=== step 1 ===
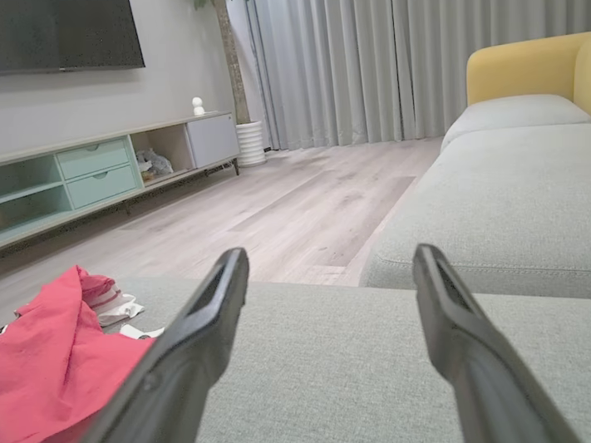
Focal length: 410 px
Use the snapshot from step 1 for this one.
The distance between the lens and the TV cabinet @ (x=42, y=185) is 2.05 meters.
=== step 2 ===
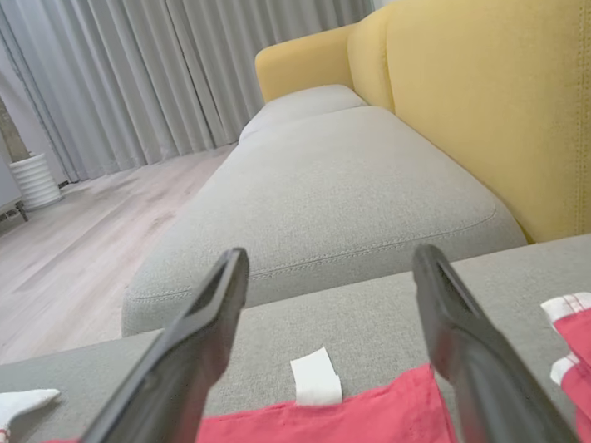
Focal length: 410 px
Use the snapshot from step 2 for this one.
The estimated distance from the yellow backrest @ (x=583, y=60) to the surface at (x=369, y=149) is 0.44 meters.
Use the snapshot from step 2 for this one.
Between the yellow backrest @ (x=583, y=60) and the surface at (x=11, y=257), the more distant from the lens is the surface at (x=11, y=257).
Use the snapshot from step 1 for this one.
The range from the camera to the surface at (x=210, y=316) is 0.08 meters.
